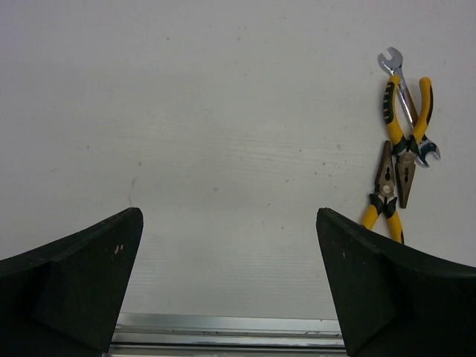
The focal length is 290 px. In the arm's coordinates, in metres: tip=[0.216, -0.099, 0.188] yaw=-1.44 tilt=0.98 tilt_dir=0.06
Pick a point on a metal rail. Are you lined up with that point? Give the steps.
Metal rail: at (230, 331)
Spot straight below the gripper: (218, 212)
Error right in the image ≈ 0.014 m
Error up in the image ≈ -0.137 m
Image right, in the arm's axes = (cos(yaw), sin(yaw)) = (cos(-1.44), sin(-1.44)) = (0.130, -0.991)
Image up, in the arm's axes = (-sin(yaw), cos(yaw)) = (0.991, 0.130)
Move = error right · image right + error up · image up = 0.014 · (0.130, -0.991) + (-0.137) · (0.991, 0.130) = (-0.134, -0.032) m
Target = tip + move = (0.216, -0.099) + (-0.134, -0.032) = (0.082, -0.131) m
Distance to move = √((-0.134)² + (-0.032)²) = 0.138 m
Lined up (within 0.02 m)? 0.138 ≥ 0.02, so no
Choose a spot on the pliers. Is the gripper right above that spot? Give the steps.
Pliers: at (405, 149)
Spot straight below the gripper: (218, 212)
Error right in the image ≈ 0.227 m
Error up in the image ≈ 0.075 m
Image right, in the arm's axes = (cos(yaw), sin(yaw)) = (cos(-1.44), sin(-1.44)) = (0.130, -0.991)
Image up, in the arm's axes = (-sin(yaw), cos(yaw)) = (0.991, 0.130)
Move = error right · image right + error up · image up = 0.227 · (0.130, -0.991) + 0.075 · (0.991, 0.130) = (0.104, -0.215) m
Target = tip + move = (0.216, -0.099) + (0.104, -0.215) = (0.320, -0.314) m
Distance to move = √(0.104² + (-0.215)²) = 0.239 m
Lined up (within 0.02 m)? 0.239 ≥ 0.02, so no
